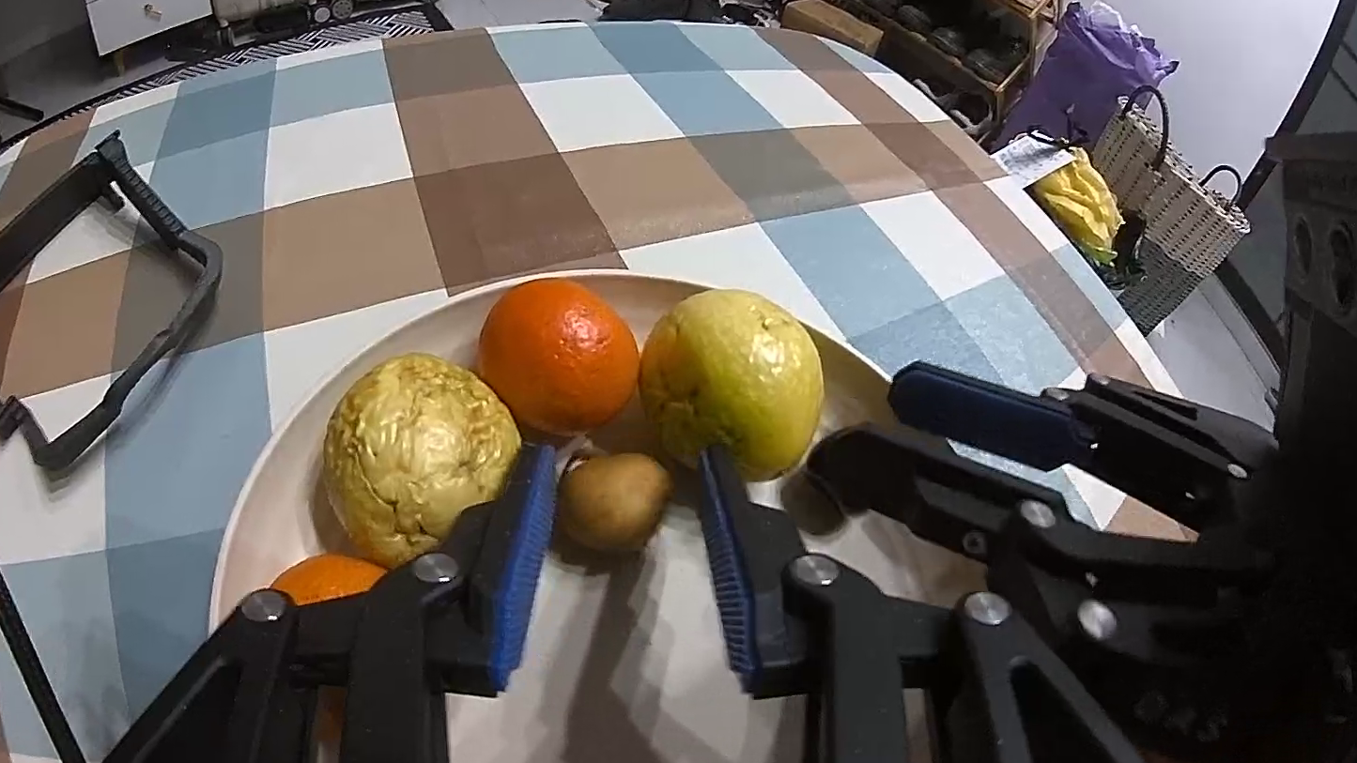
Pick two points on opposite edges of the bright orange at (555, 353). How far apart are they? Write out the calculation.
Actual size: about 4.1 cm
Edge pixels: (506, 291), (610, 421)
Size in the image = sqrt((610 - 506)^2 + (421 - 291)^2) = 166 px
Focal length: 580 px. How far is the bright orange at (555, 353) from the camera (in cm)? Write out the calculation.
Distance = focal length * actual size / size in the image = 580 * 4.1 / 166 = 14.3 cm
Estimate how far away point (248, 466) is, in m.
0.138
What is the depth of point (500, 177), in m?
0.234
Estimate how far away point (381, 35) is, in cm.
123.0
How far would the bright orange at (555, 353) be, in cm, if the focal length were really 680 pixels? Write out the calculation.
Distance = focal length * actual size / size in the image = 680 * 4.1 / 166 = 16.8 cm
